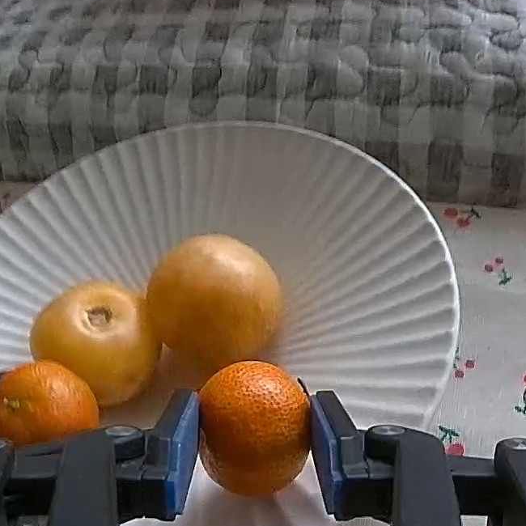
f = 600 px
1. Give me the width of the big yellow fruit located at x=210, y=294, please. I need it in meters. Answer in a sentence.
For the big yellow fruit located at x=210, y=294, the width is 0.050m.
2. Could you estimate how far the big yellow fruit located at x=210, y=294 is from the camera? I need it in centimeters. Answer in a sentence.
Measured from the camera, the big yellow fruit located at x=210, y=294 is 21.1cm away.
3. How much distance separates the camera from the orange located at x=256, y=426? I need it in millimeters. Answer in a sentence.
The depth of the orange located at x=256, y=426 is 134mm.
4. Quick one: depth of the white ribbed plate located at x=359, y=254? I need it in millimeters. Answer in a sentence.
In camera coordinates, the white ribbed plate located at x=359, y=254 has a depth of 230mm.
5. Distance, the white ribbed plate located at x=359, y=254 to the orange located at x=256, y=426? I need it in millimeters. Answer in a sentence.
distance from the white ribbed plate located at x=359, y=254 to the orange located at x=256, y=426 is roughly 112mm
